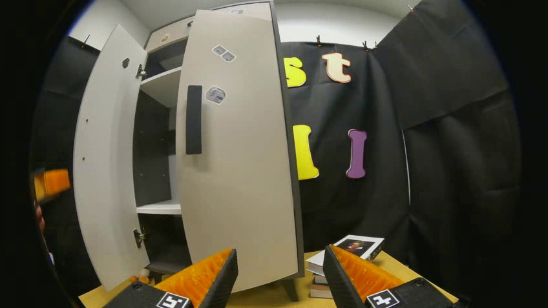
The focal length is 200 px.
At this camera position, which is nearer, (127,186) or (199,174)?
(199,174)

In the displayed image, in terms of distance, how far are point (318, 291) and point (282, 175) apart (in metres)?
0.359

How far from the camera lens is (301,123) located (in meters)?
0.932

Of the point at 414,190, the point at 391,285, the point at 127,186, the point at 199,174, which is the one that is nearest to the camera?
the point at 391,285

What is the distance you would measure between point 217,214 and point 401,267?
599 mm

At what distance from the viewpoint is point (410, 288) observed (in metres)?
0.054

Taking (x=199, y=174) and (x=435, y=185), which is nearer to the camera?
(x=199, y=174)

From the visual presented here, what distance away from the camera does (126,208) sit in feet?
1.579

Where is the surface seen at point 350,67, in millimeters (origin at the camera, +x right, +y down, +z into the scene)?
(450, -616, 990)

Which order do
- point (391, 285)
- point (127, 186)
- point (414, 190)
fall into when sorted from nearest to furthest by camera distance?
1. point (391, 285)
2. point (127, 186)
3. point (414, 190)

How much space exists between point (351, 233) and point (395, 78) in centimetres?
103.6

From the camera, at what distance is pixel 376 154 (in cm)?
92.3

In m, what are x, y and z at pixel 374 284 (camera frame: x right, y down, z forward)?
(0.058, 0.080, 0.074)

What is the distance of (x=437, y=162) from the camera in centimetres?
66.1

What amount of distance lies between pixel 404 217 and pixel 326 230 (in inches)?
19.04

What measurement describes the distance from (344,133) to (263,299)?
2.893ft

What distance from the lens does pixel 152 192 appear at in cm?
67.5

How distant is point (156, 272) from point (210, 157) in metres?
0.580

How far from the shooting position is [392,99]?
0.942m

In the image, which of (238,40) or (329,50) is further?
(329,50)

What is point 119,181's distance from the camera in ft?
1.563

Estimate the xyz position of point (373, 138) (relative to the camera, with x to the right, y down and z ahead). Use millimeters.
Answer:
(525, -112, 937)

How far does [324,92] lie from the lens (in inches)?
37.66
